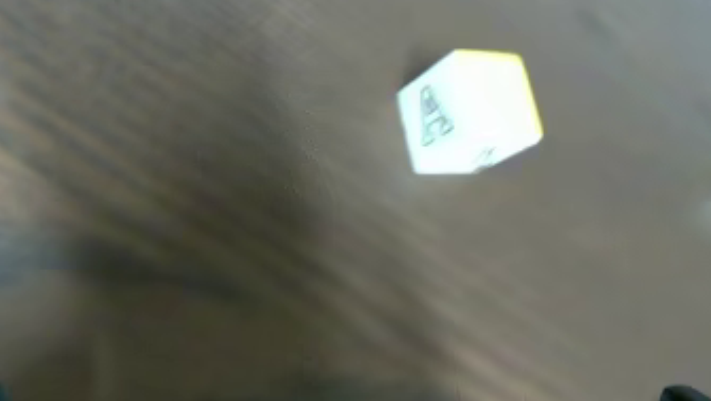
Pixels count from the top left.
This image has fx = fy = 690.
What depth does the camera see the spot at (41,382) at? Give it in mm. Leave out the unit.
152
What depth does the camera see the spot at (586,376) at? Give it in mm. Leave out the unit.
242
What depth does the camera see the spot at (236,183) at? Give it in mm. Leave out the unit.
193
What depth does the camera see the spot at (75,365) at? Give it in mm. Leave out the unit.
157
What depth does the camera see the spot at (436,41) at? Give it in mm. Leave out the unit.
254
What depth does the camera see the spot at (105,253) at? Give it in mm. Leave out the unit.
168
